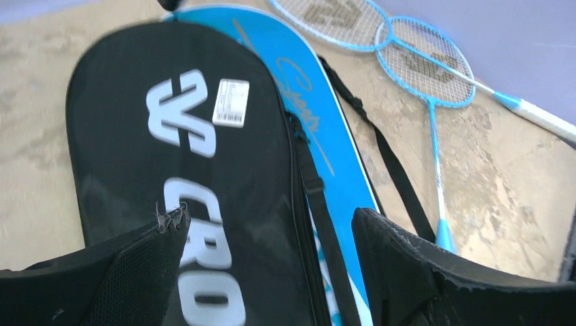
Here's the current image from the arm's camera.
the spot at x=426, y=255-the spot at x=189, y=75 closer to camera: the spot at x=426, y=255
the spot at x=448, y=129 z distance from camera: 17.9 inches
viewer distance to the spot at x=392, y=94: 18.2 inches
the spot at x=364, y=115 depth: 16.5 inches
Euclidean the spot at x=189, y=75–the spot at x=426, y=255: 12.9 inches
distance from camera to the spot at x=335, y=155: 14.0 inches
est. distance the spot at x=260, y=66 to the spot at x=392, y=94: 8.6 inches
